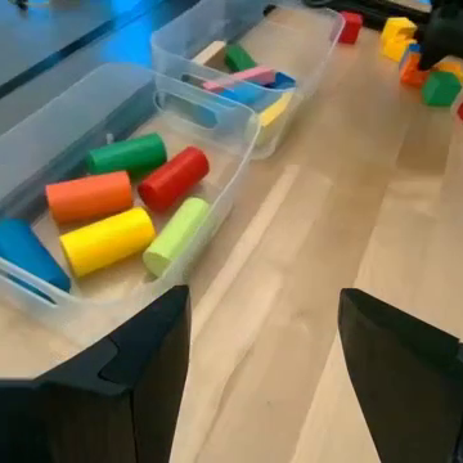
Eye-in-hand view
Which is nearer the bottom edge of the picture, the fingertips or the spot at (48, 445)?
The spot at (48, 445).

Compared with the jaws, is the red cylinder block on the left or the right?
Left.

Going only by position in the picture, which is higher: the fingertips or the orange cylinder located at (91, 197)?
The orange cylinder located at (91, 197).

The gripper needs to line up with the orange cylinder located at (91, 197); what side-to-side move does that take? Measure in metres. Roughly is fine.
Left by 0.10 m.

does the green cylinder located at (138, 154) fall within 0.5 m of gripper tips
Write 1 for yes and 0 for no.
1

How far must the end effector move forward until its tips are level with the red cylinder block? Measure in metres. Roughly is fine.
0.22 m.

